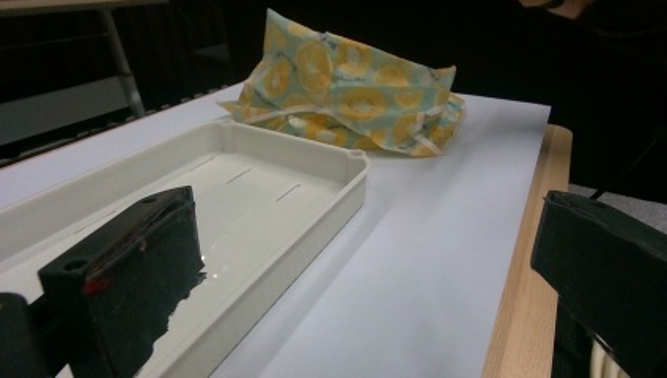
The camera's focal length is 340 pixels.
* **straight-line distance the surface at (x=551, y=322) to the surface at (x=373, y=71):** 28 cm
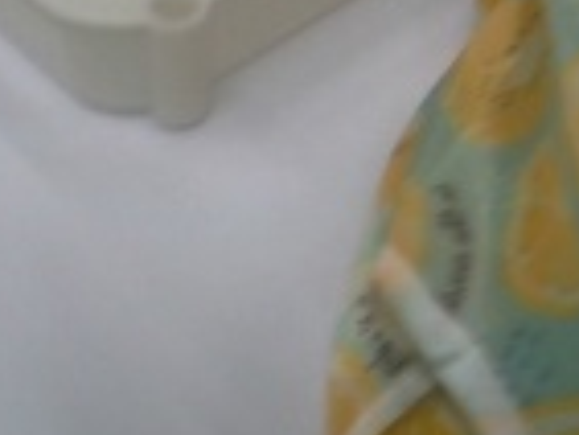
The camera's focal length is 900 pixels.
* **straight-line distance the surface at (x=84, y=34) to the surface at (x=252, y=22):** 5 cm
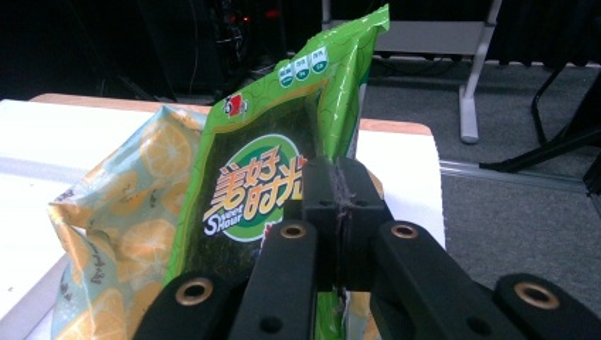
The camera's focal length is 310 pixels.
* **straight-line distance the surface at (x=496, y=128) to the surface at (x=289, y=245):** 168 cm
